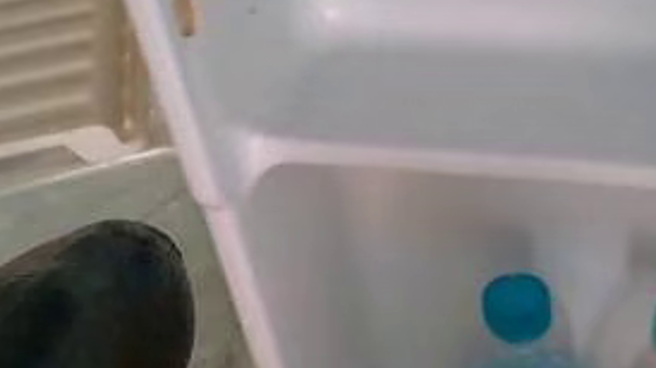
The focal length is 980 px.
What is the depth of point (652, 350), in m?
0.432
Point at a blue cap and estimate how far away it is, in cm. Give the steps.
Position in the image: (515, 302)
Edges: (482, 308), (551, 308)
Apparent span = 551 - 482 = 69 px
Real span: about 3.0 cm
Depth = focal length * real span / apparent span = 980 * 3.0 / 69 = 42.6 cm
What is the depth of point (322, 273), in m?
0.398
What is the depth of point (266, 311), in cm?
36.3
